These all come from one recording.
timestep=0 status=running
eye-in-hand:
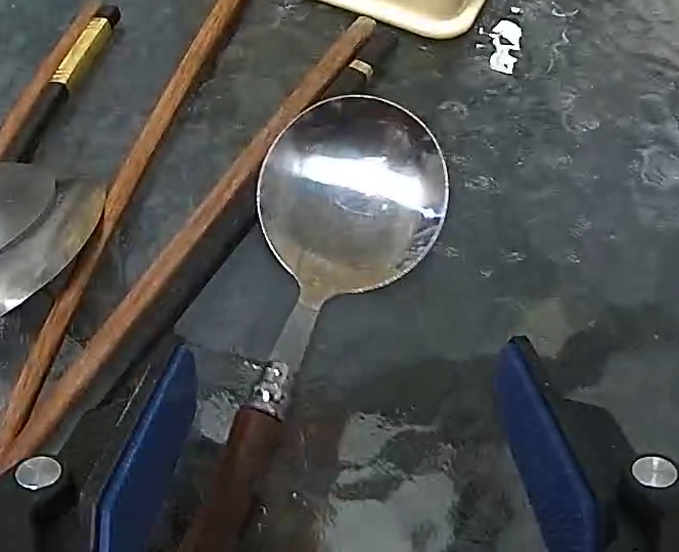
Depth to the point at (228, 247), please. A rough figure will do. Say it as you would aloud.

sixteen centimetres

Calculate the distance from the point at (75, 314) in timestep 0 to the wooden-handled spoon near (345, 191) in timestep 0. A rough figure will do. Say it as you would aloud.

seven centimetres

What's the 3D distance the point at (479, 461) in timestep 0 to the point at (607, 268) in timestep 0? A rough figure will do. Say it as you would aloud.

seven centimetres

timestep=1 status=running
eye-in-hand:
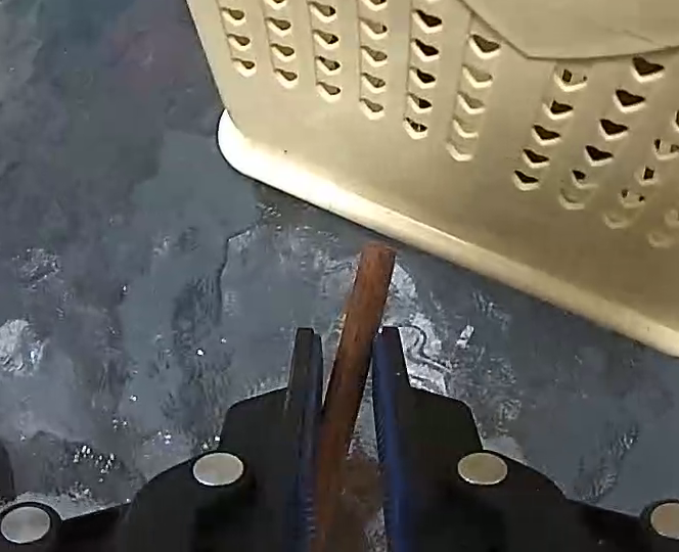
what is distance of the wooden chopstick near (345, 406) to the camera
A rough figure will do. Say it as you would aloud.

twelve centimetres

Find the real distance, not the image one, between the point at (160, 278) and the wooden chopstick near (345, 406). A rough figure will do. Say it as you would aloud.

five centimetres

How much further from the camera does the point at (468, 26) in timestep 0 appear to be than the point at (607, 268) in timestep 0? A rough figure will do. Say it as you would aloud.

four centimetres

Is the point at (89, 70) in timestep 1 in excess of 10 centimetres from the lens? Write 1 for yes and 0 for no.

1

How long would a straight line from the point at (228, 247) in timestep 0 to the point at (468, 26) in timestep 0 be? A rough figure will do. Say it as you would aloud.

eleven centimetres

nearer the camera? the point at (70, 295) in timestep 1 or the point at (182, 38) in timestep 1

the point at (70, 295) in timestep 1

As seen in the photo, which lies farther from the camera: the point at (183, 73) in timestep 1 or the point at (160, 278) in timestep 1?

the point at (183, 73) in timestep 1

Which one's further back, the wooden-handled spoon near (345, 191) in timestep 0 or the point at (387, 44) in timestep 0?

the point at (387, 44) in timestep 0

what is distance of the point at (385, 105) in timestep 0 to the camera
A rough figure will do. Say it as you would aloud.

fifteen centimetres

